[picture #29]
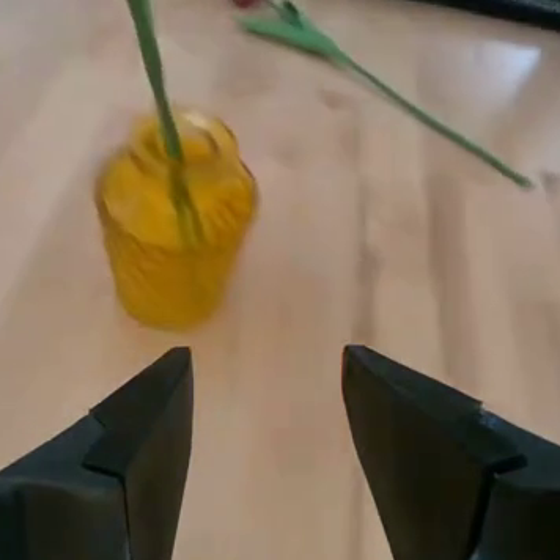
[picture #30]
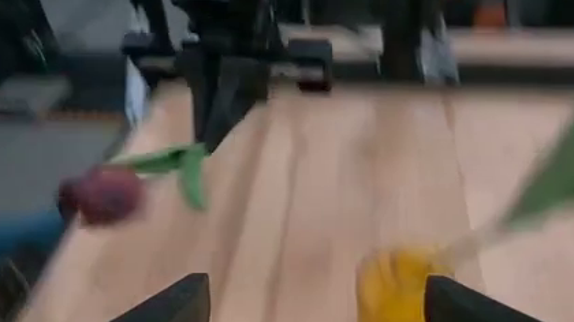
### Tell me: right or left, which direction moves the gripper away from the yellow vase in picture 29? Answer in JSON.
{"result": "right"}

